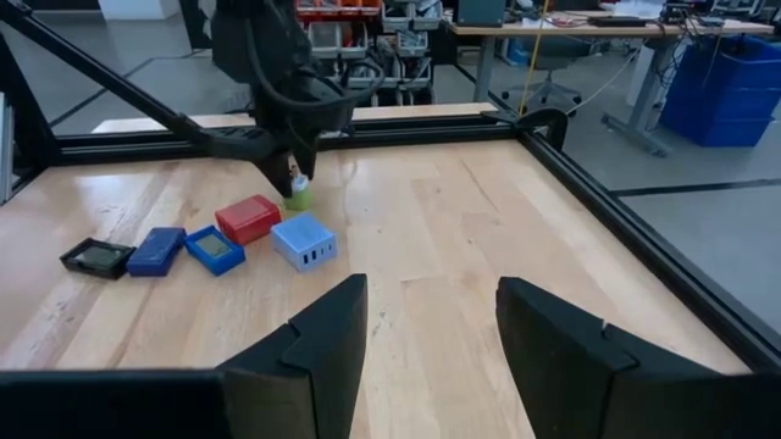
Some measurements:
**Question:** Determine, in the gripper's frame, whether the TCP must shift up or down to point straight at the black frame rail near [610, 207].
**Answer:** Down.

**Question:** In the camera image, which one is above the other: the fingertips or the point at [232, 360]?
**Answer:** The fingertips.

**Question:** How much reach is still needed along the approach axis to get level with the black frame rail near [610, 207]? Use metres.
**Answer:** About 0.350m.

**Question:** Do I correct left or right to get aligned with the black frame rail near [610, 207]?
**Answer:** Right.

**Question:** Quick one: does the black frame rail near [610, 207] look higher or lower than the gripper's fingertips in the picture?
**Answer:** Higher.

